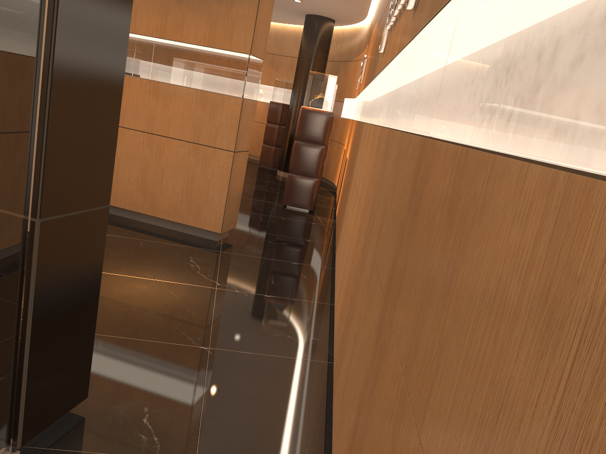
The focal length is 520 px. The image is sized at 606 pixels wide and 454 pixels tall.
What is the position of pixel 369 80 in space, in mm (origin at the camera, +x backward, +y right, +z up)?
(-5647, 716, 1576)

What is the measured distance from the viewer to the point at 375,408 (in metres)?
1.41

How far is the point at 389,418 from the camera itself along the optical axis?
121cm

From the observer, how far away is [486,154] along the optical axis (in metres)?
0.88

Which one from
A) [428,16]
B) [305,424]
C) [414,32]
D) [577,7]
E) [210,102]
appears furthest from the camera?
[210,102]

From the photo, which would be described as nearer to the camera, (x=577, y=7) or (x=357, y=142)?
(x=577, y=7)

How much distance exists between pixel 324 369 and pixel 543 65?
2629mm

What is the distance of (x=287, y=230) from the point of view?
6427mm

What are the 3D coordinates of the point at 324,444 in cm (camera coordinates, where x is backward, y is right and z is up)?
(-241, 10, -100)

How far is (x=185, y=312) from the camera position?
11.5 feet

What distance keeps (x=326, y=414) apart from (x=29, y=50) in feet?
6.74

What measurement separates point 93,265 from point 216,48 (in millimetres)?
3387

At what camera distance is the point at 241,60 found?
4.92 meters

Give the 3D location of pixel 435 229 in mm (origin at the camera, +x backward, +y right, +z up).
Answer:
(-1141, 288, -5)

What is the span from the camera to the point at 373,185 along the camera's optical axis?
2.76 metres

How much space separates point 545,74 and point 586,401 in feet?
1.46

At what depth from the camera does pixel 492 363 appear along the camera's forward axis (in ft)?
2.19

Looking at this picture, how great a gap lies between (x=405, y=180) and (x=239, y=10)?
3.76 metres

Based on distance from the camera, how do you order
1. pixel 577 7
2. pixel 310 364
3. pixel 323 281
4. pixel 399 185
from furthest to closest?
pixel 323 281, pixel 310 364, pixel 399 185, pixel 577 7

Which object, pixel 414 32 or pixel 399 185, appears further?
pixel 414 32

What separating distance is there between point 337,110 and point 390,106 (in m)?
8.69

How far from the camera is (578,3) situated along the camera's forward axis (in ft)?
2.11

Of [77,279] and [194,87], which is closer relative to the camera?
[77,279]
